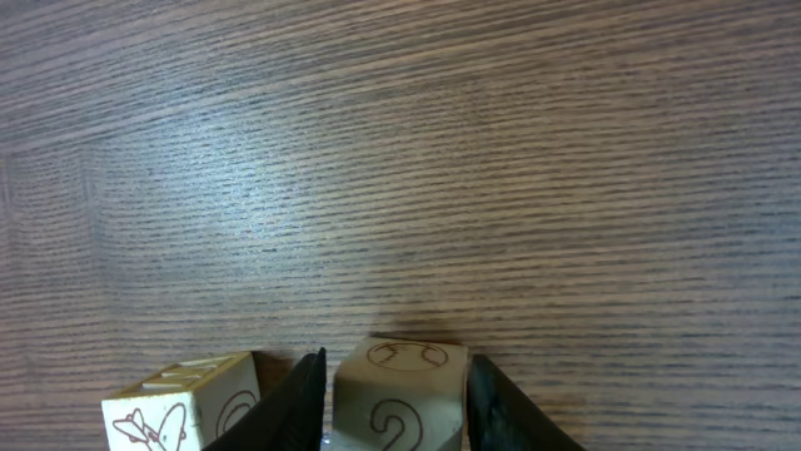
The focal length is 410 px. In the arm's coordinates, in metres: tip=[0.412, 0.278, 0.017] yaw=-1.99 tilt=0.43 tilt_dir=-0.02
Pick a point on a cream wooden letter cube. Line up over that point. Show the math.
Cream wooden letter cube: pixel (398, 381)
Going straight down, the gripper lands at: (395, 373)
Offset right in the image ≈ 0.002 m
Offset up in the image ≈ 0.001 m
Image right, in the arm's axes = (cos(yaw), sin(yaw)) = (cos(-1.99), sin(-1.99)) = (-0.407, -0.913)
Image up, in the arm's axes = (-sin(yaw), cos(yaw)) = (0.913, -0.407)
Move = offset right × image right + offset up × image up = 0.002 × (-0.407, -0.913) + 0.001 × (0.913, -0.407) = (0.000, -0.002) m
Target = tip + move = (0.412, 0.278) + (0.000, -0.002) = (0.412, 0.276) m
Length of the move = √(0.000² + (-0.002)²) = 0.002 m
Lined up to begin with (within 0.02 m)? 0.002 < 0.02, so yes
